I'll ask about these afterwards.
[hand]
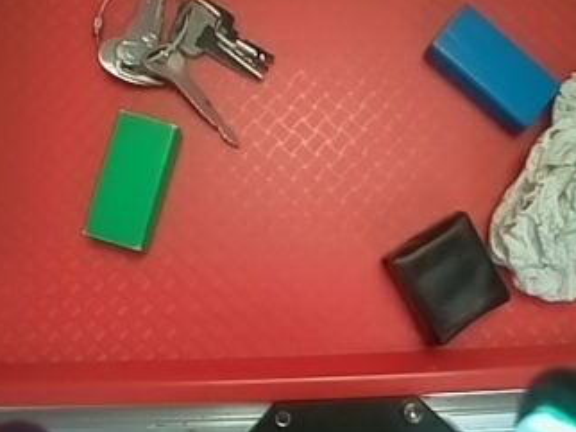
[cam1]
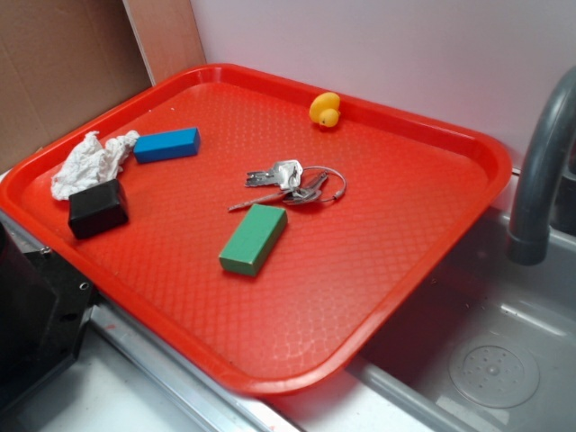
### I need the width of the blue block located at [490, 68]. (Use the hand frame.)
3.6 centimetres.

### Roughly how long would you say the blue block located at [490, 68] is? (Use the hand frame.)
6.6 centimetres.

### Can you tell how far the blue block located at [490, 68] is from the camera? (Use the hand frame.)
30.1 centimetres.

